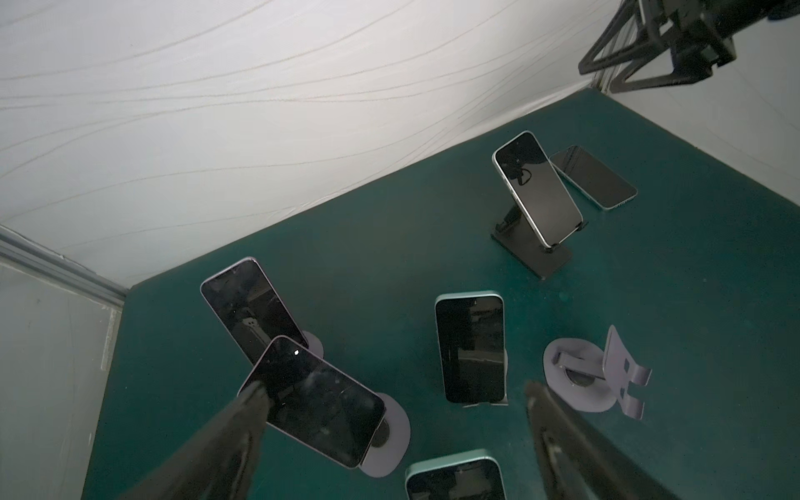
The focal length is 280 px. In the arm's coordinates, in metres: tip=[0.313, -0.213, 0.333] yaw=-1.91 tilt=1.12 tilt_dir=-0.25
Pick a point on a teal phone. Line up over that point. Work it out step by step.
Teal phone: at (459, 476)
Going straight down, the gripper lands at: (439, 448)
Offset right in the picture ≈ 0.020 m
Offset up in the picture ≈ -0.023 m
Picture right, in the arm's axes = (cos(yaw), sin(yaw)) = (cos(-1.91), sin(-1.91)) = (-0.333, -0.943)
Picture up, in the arm's axes = (-sin(yaw), cos(yaw)) = (0.943, -0.333)
Move = offset right × picture right + offset up × picture up = 0.020 × (-0.333, -0.943) + (-0.023) × (0.943, -0.333) = (-0.028, -0.011) m
Goal = tip + move = (0.313, -0.213) + (-0.028, -0.011) = (0.285, -0.224) m
Distance to move = √((-0.028)² + (-0.011)²) = 0.030 m
Lined up before moving (within 0.02 m)? 0.030 ≥ 0.02, so no
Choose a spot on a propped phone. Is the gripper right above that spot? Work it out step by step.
Propped phone: at (471, 320)
Going straight down, the gripper lands at: (439, 448)
Offset right in the picture ≈ 0.050 m
Offset up in the picture ≈ 0.099 m
Picture right, in the arm's axes = (cos(yaw), sin(yaw)) = (cos(-1.91), sin(-1.91)) = (-0.333, -0.943)
Picture up, in the arm's axes = (-sin(yaw), cos(yaw)) = (0.943, -0.333)
Move = offset right × picture right + offset up × picture up = 0.050 × (-0.333, -0.943) + 0.099 × (0.943, -0.333) = (0.077, -0.080) m
Goal = tip + move = (0.313, -0.213) + (0.077, -0.080) = (0.390, -0.293) m
Distance to move = √(0.077² + (-0.080)²) = 0.111 m
Lined up (within 0.02 m)? 0.111 ≥ 0.02, so no
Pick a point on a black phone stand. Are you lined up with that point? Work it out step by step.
Black phone stand: at (512, 233)
Going straight down, the gripper lands at: (439, 448)
Offset right in the picture ≈ 0.157 m
Offset up in the picture ≈ 0.283 m
Picture right, in the arm's axes = (cos(yaw), sin(yaw)) = (cos(-1.91), sin(-1.91)) = (-0.333, -0.943)
Picture up, in the arm's axes = (-sin(yaw), cos(yaw)) = (0.943, -0.333)
Move = offset right × picture right + offset up × picture up = 0.157 × (-0.333, -0.943) + 0.283 × (0.943, -0.333) = (0.215, -0.242) m
Goal = tip + move = (0.313, -0.213) + (0.215, -0.242) = (0.528, -0.455) m
Distance to move = √(0.215² + (-0.242)²) = 0.324 m
Lined up (within 0.02 m)? 0.324 ≥ 0.02, so no
